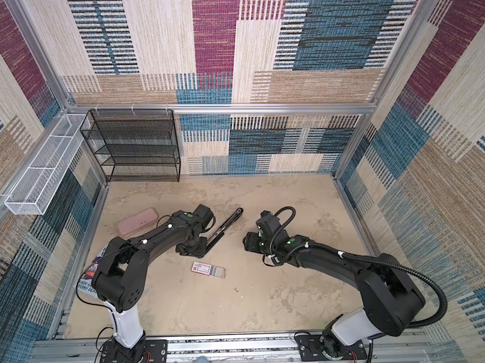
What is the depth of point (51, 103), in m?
0.886
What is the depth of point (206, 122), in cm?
106.0
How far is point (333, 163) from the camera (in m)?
1.251
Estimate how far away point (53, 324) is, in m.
0.847
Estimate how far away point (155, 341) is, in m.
0.763
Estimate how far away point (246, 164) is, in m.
1.243
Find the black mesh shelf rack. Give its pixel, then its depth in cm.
(130, 145), 112.5 cm
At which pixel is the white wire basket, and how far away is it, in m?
(34, 192), 0.718 m
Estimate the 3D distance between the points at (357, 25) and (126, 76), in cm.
78.8
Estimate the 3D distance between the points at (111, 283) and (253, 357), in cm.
52.1
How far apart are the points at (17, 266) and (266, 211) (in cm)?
78.7
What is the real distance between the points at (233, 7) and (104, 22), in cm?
39.4
